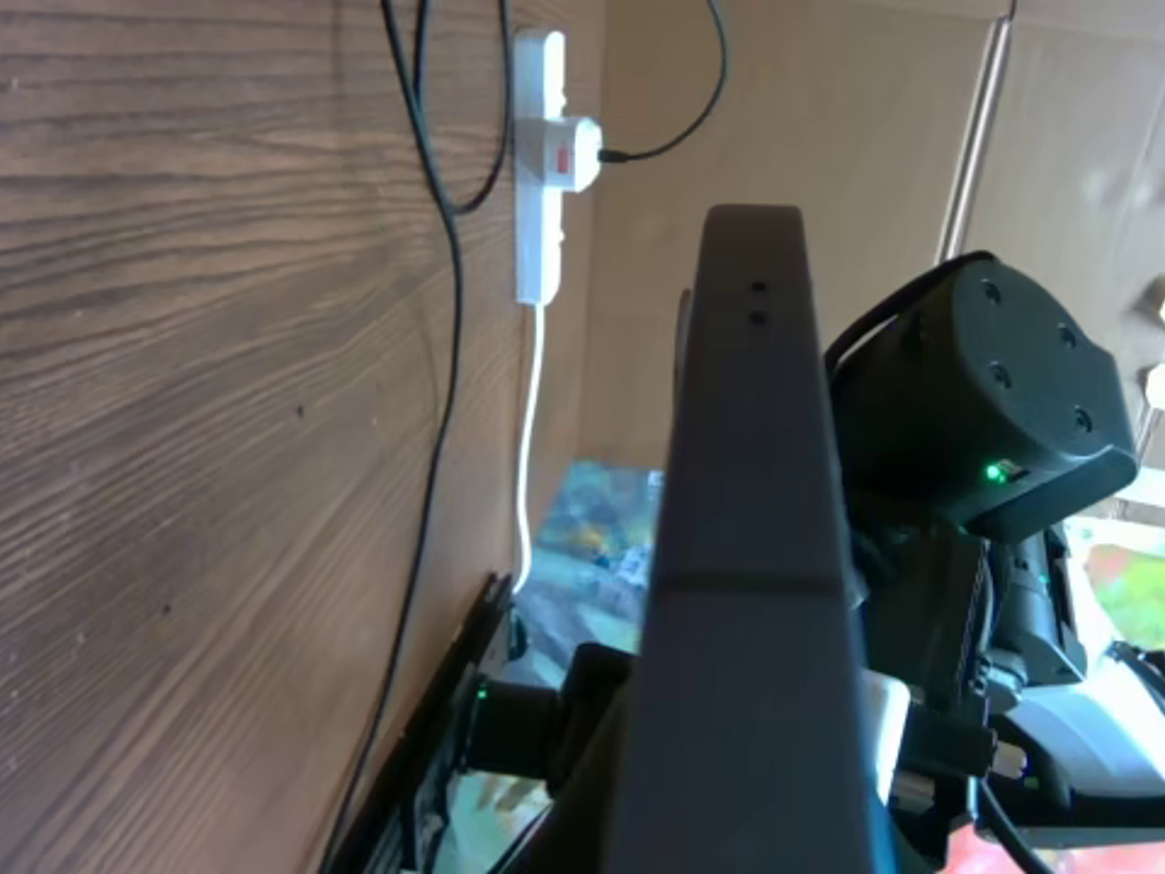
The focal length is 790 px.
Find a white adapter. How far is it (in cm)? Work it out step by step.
Location: (554, 142)
Opposite edges: (516, 167), (599, 166)
Span in the image = √((599 - 516)² + (167 - 166)²) = 83 px
Physical span ≈ 6.1 cm
Distance from the camera = focal length · physical span / span in the image = 790 · 6.1 / 83 = 58.1 cm
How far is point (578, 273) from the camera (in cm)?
89.7
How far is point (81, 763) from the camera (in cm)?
22.9
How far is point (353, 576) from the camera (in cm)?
40.1
